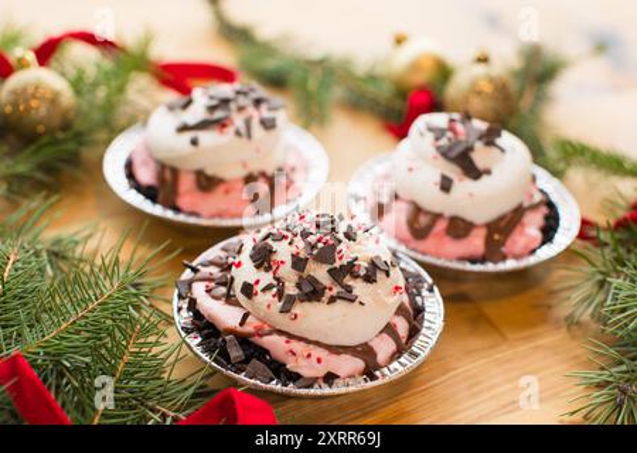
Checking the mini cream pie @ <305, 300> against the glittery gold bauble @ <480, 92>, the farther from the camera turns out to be the glittery gold bauble.
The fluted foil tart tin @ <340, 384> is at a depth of 611 millimeters.
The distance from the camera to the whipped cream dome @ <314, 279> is 617 millimeters.
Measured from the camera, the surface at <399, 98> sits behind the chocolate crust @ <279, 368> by 261 millimeters.
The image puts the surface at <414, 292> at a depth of 665 millimeters.
